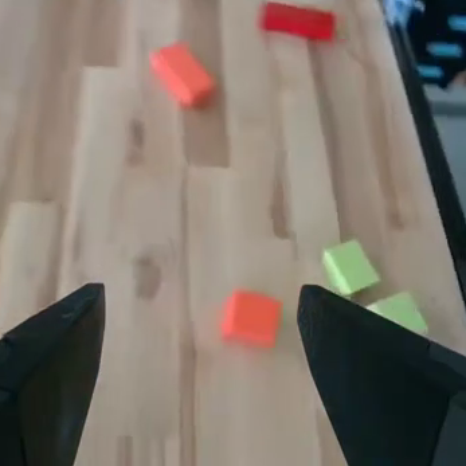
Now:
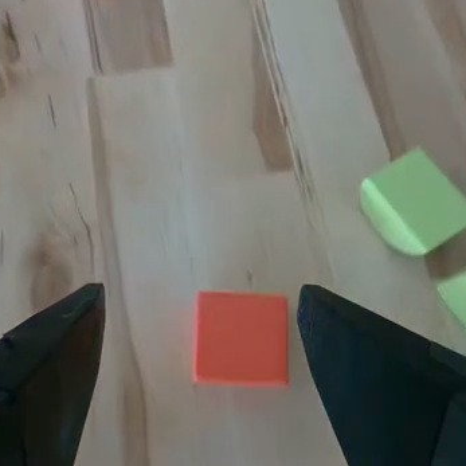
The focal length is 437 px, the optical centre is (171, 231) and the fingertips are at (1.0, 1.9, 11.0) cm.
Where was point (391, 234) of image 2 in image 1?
[335, 281]
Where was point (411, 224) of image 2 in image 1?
[345, 278]
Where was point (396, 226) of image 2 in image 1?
[338, 277]
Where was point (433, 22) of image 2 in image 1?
[377, 175]
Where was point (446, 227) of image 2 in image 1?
[362, 282]
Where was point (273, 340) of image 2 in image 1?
[273, 317]
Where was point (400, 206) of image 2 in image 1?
[341, 266]
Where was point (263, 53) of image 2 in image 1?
[281, 173]
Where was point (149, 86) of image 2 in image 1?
[215, 178]
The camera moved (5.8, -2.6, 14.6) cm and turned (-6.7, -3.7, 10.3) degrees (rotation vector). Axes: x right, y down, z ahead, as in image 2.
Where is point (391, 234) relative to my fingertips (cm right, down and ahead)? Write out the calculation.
Same point in image 1: (335, 281)
Lens distortion: small
Without the rotation = (335, 281) rotated by (6.7, 3.7, -10.3) degrees = (369, 197)
Parallax in y = 197 - 234 = -37 px
Pixels from centre = 197 - 231 = -34 px
Depth = (focal length * move down - pixels from centre * move ahead) / parallax = (437 * (-2.6) - (-34) * 14.6) / (-37) = (-1136.2 - (-496.4)) / (-37) = -639.8 / (-37) = 17.3 cm
Right of the camera = (x - centre x) * depth / focal length = (391 - 171) * 17.3 / 437 = 8.7 cm
Down from the camera = (y - centre y) * depth / focal length = (234 - 231) * 17.3 / 437 = 0.1 cm
Offset = (right, down, depth) - fingertips = (8.7, 0.1, 17.3) - (1.0, 1.9, 11.0) = (7.7, -1.8, 6.3) cm
Between the fingers? no
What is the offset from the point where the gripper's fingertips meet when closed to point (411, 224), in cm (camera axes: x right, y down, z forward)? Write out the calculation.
Same point in image 1: (345, 278)
Lens distortion: small
Without the rotation = (345, 278) rotated by (6.7, 3.7, -10.3) degrees = (379, 192)
Parallax in x = 379 - 411 = -32 px
Pixels from centre = 379 - 171 = 208 px
Depth = (focal length * move right - pixels from centre * move ahead) / parallax = (437 * 5.8 - 208 * 14.6) / (-32) = (2534.6 - 3036.8) / (-32) = -502.2 / (-32) = 15.7 cm
Right of the camera = (x - centre x) * depth / focal length = (411 - 171) * 15.7 / 437 = 8.6 cm
Down from the camera = (y - centre y) * depth / focal length = (224 - 231) * 15.7 / 437 = -0.3 cm
Offset = (right, down, depth) - fingertips = (8.6, -0.3, 15.7) - (1.0, 1.9, 11.0) = (7.6, -2.2, 4.7) cm
Between the fingers? no
